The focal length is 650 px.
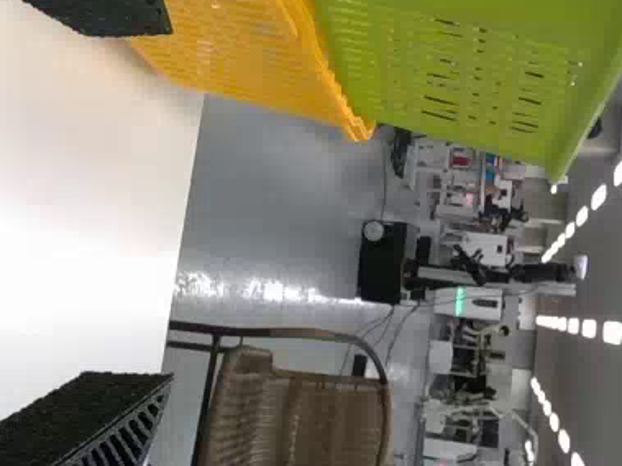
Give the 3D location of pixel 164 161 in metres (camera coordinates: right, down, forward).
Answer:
(-0.136, -0.069, 0.637)

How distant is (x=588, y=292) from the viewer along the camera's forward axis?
8.092m

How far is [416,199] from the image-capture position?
6875 mm

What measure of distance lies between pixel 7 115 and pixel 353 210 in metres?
3.931

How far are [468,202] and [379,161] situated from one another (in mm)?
2271

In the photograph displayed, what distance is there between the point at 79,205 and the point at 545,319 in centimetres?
774.9

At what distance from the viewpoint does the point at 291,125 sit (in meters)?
3.041

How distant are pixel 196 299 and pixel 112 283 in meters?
1.762

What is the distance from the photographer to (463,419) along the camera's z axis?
755.9 cm

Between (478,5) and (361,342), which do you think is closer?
(478,5)

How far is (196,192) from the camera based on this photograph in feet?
7.363

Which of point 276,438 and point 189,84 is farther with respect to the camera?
point 276,438

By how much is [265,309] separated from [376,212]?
7.433ft

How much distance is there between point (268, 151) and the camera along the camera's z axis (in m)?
2.805

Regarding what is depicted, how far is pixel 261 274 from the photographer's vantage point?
9.448ft

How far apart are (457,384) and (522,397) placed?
806 millimetres

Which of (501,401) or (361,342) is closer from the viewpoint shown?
(361,342)

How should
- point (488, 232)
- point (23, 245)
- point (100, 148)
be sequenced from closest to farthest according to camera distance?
point (23, 245)
point (100, 148)
point (488, 232)

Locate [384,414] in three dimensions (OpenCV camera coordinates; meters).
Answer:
(0.221, 0.534, 1.919)

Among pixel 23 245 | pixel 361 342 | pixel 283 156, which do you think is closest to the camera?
pixel 23 245

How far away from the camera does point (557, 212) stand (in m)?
7.324

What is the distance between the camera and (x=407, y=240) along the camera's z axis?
4684 mm

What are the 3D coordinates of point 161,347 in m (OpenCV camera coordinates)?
(-0.145, 0.113, 0.674)
